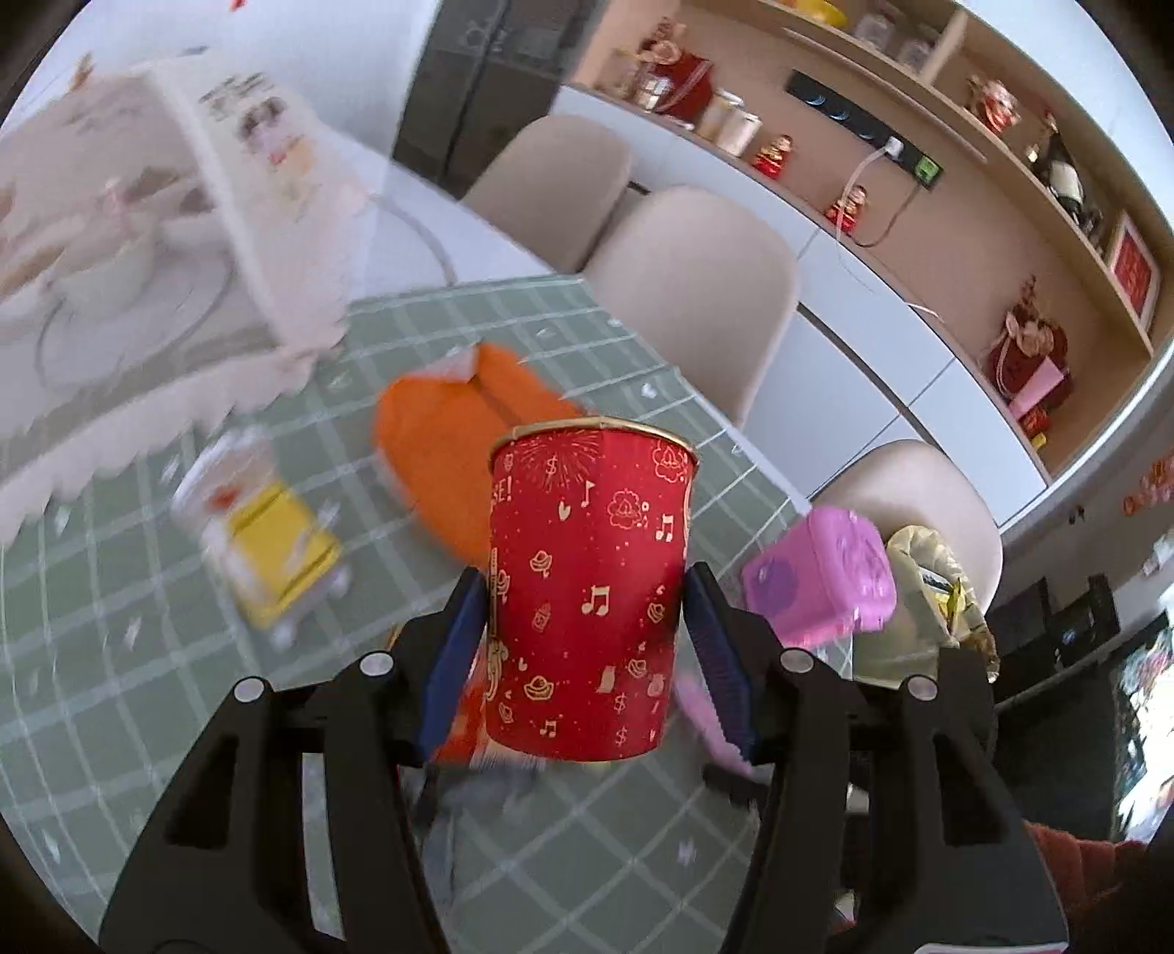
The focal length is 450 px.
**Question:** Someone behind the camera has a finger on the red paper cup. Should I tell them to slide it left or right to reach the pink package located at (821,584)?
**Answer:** right

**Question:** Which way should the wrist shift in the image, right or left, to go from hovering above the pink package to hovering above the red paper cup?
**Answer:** left

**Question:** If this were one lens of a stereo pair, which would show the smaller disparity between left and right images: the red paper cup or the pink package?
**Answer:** the pink package

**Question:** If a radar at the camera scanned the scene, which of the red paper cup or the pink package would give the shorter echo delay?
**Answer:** the red paper cup

